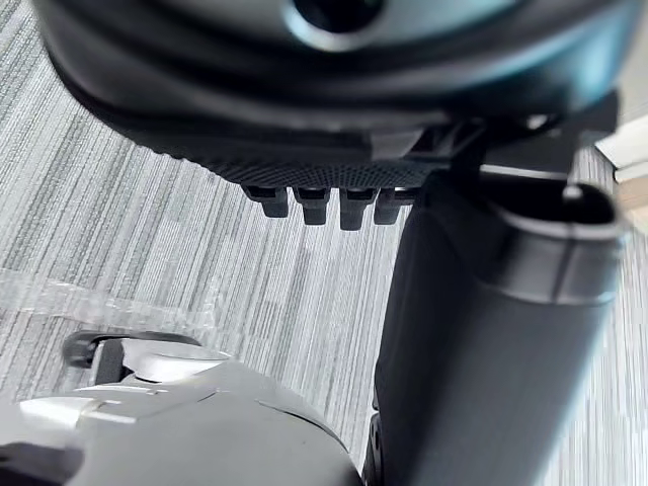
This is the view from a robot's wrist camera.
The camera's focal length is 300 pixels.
**Question:** The surface at [78, 243] from the surface at [376, 301], distance?
**Answer:** 611mm.

**Question:** Can you estimate how far the surface at [353, 415] is from the surface at [49, 127]?
**Answer:** 802mm.

**Question:** What's the distance from my viewpoint to the surface at [49, 127]?
**Answer:** 491mm.

